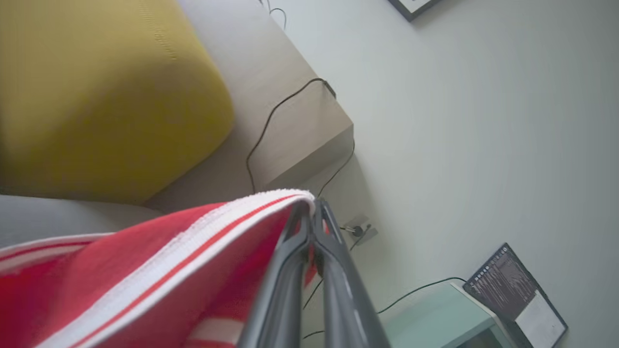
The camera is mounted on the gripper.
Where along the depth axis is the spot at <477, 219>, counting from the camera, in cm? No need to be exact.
about 80 cm
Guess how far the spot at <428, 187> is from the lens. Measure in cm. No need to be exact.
about 83 cm
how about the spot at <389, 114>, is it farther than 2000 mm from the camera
no
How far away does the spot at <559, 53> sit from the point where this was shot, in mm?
about 806 mm
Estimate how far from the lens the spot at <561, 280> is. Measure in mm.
about 759 mm
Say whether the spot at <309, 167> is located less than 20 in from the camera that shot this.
no
